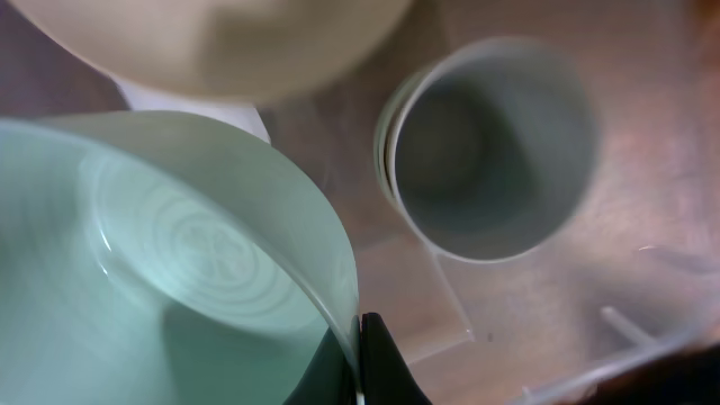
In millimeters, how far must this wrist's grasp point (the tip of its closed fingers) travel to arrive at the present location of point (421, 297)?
204

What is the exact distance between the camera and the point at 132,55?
182 mm

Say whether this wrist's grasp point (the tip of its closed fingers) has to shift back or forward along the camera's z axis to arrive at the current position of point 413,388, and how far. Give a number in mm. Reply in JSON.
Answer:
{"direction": "back", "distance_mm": 36}

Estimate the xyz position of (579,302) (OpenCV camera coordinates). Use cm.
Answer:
(18.4, 8.3, 30.6)

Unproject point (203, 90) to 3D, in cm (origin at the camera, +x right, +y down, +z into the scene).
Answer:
(-7.9, -5.7, 18.2)

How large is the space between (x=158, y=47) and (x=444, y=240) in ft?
0.729

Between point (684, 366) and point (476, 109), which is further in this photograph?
point (684, 366)

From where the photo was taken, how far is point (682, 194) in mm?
290

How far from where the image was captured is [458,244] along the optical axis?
28.0 cm

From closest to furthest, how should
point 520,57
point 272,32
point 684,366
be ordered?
point 272,32
point 520,57
point 684,366

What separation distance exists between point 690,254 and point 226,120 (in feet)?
1.262

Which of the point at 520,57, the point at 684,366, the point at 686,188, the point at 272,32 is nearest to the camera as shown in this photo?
the point at 272,32

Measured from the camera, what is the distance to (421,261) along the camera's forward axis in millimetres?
282

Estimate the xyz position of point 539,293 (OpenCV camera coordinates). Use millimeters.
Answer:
(147, 74, 299)

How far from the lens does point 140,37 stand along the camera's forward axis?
192 millimetres

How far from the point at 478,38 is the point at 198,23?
181mm

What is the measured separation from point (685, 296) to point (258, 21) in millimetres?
408

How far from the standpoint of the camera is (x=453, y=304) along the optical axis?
0.963ft

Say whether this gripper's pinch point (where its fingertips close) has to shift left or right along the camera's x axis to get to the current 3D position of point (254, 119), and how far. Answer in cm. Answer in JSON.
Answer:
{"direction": "left", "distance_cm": 7.0}

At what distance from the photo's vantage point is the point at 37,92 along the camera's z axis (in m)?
0.229

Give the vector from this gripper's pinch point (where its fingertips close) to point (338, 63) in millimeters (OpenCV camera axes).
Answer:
(-11, -108, 99)

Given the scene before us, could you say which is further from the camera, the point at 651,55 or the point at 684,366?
the point at 684,366

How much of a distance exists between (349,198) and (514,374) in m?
0.215

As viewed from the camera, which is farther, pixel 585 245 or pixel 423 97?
pixel 585 245

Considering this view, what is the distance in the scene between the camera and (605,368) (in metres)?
0.325

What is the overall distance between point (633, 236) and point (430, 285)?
173mm

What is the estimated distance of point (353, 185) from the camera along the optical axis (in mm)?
262
